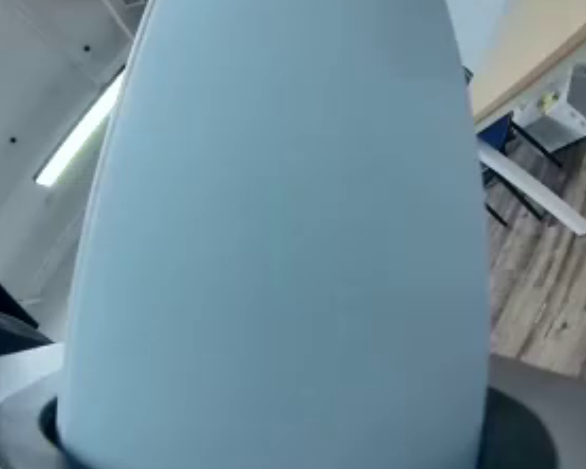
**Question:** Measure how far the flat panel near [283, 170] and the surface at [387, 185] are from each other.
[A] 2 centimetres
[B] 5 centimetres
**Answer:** A

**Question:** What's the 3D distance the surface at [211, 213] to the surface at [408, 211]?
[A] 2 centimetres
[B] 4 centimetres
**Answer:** B

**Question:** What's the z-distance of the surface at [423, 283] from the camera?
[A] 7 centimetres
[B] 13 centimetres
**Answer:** A

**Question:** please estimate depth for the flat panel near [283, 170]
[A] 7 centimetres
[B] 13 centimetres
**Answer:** A

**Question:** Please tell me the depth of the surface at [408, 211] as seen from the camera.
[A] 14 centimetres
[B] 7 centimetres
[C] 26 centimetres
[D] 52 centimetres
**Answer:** B

